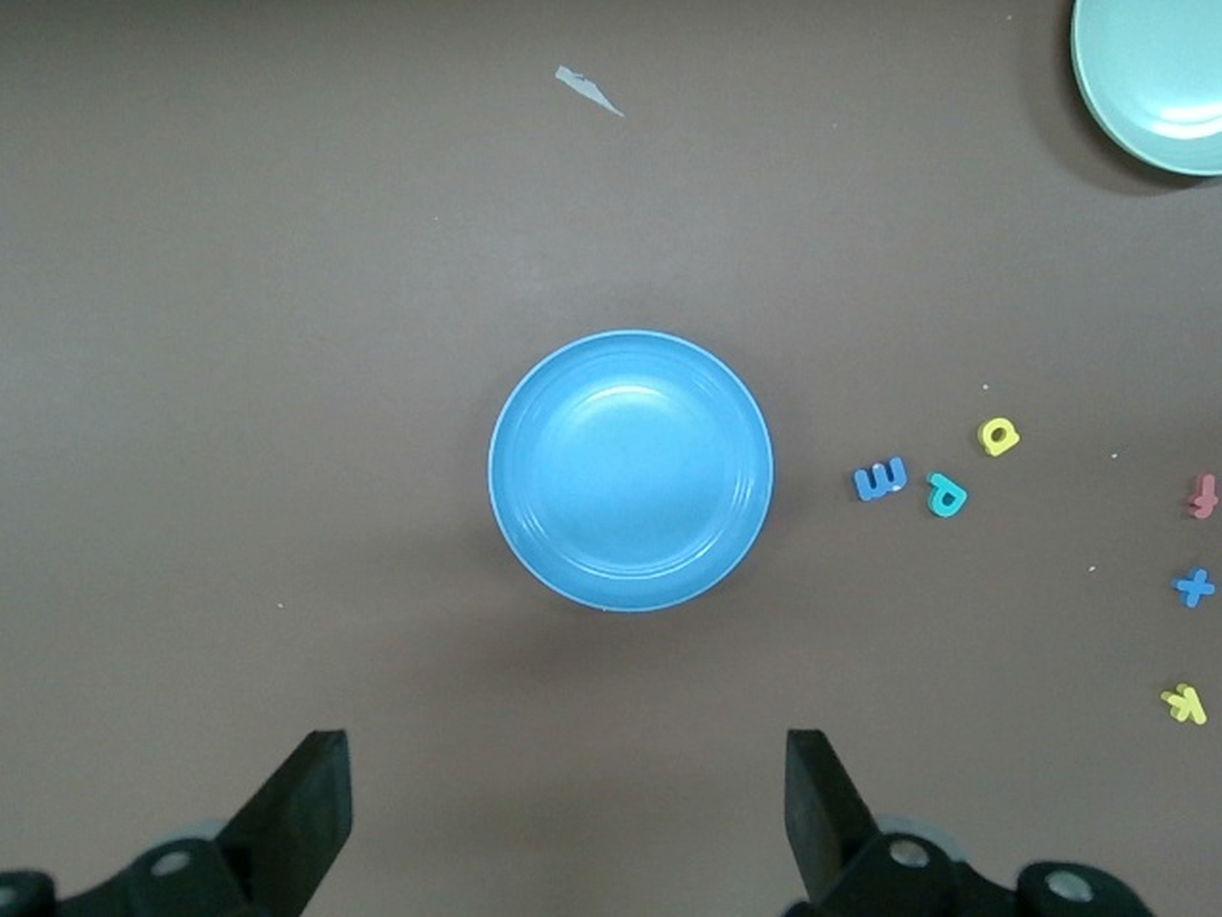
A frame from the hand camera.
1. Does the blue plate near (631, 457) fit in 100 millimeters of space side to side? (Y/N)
N
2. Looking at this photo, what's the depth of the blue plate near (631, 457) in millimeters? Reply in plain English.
Roughly 531 millimeters.
